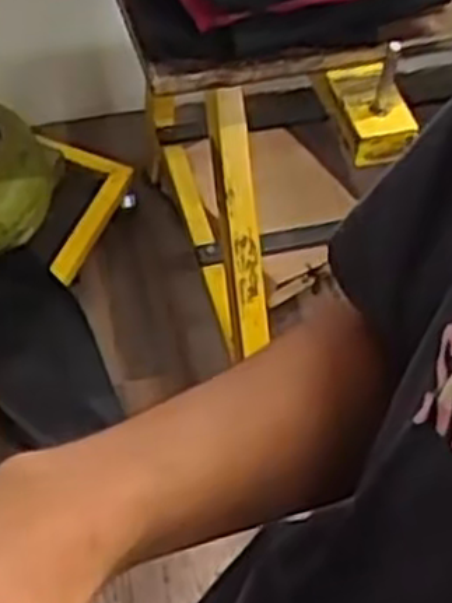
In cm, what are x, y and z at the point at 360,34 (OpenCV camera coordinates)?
(13.0, -25.9, 99.9)

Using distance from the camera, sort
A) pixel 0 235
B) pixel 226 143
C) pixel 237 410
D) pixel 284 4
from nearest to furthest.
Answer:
pixel 237 410
pixel 284 4
pixel 226 143
pixel 0 235

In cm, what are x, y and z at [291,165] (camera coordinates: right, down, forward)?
(11.3, -23.5, 179.5)

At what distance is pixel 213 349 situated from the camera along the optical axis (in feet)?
5.849

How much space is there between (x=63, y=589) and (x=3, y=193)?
130.7 centimetres

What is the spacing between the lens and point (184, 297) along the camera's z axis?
1.821 metres

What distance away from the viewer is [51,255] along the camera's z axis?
5.687 feet

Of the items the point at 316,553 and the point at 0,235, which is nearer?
the point at 316,553

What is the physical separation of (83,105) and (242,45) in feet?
3.946

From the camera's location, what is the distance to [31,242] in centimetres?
171.4

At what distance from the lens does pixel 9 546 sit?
11.85 inches

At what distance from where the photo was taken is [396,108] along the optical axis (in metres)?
0.981

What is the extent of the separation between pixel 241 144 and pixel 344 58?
393 millimetres

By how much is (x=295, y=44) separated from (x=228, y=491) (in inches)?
27.00

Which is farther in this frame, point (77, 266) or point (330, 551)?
point (77, 266)

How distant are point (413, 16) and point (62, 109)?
3.946 ft

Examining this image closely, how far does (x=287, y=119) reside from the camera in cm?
183.9

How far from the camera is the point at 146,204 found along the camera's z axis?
1.908 meters

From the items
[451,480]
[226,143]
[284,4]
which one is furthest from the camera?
[226,143]

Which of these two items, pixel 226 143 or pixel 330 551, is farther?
pixel 226 143

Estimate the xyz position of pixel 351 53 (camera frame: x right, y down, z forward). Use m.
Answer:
(0.123, -0.242, 1.009)

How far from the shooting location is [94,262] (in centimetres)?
180.0

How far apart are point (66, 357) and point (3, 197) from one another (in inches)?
10.79
